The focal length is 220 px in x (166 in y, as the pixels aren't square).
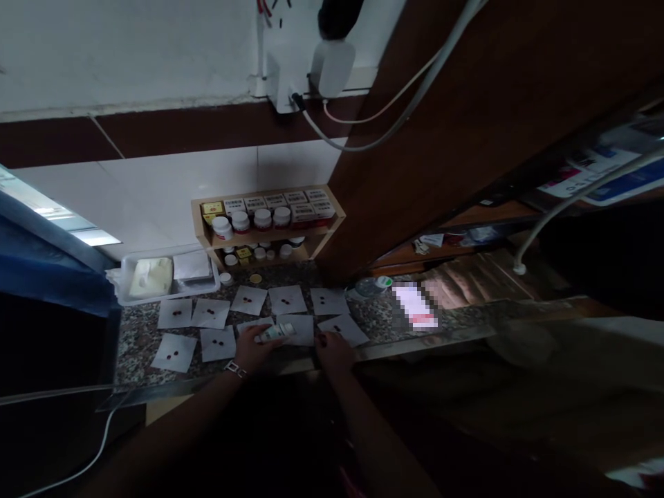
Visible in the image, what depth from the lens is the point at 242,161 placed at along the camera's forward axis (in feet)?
1.147

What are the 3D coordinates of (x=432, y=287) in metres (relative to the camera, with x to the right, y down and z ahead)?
(0.267, 0.148, 0.760)

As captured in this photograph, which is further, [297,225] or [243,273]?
[243,273]

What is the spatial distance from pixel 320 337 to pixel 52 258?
0.670 m

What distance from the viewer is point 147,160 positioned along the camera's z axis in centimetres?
26.8

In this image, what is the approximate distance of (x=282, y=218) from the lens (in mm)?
440

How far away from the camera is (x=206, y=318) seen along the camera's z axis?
1.734 feet

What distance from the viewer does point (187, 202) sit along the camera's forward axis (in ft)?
1.257

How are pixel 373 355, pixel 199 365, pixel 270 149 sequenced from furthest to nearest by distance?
pixel 373 355 → pixel 199 365 → pixel 270 149

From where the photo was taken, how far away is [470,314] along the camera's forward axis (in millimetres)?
784

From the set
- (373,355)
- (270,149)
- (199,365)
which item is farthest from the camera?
(373,355)

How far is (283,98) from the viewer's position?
229 millimetres

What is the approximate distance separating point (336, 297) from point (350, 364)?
0.702ft

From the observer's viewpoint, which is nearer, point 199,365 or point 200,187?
point 200,187

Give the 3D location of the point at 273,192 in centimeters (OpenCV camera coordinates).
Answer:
(-12.0, -16.1, 44.9)

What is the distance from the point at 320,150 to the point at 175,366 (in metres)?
0.720

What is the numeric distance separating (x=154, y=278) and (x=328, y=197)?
0.521m

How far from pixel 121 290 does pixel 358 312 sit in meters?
0.660

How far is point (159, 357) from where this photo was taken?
17.67 inches

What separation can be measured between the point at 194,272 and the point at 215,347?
0.880 feet

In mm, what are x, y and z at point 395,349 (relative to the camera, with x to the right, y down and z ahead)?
(153, 352, 668)

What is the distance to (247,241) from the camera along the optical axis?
45.9 cm
